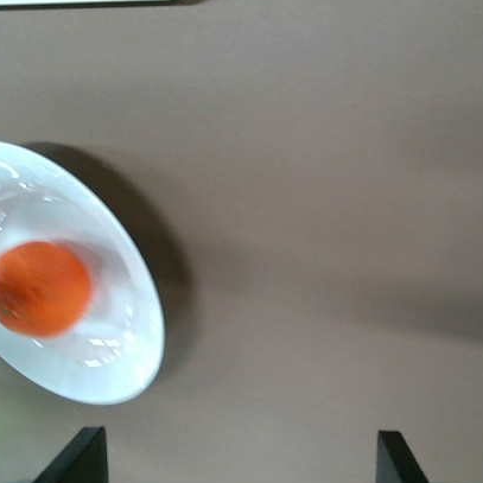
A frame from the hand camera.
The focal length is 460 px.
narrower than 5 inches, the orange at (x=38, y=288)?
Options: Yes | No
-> Yes
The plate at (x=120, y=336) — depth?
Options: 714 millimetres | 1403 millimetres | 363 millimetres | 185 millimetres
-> 363 millimetres
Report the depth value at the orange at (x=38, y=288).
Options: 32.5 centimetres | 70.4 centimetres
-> 32.5 centimetres
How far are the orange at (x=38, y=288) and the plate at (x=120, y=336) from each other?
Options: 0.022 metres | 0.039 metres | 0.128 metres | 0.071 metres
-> 0.071 metres
